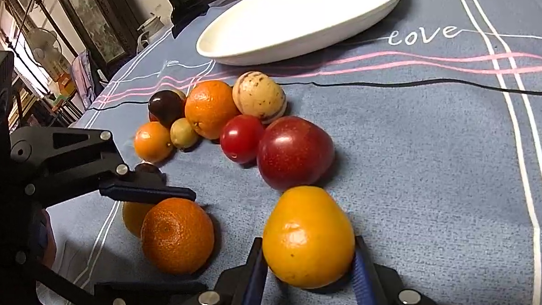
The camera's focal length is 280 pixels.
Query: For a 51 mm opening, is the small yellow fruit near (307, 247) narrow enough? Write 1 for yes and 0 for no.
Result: 1
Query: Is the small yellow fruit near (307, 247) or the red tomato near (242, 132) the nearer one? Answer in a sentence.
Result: Out of the small yellow fruit near (307, 247) and the red tomato near (242, 132), closest to the camera is the small yellow fruit.
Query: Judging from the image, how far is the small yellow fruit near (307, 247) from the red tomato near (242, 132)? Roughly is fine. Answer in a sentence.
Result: distance from the small yellow fruit near (307, 247) to the red tomato near (242, 132) is roughly 100 mm
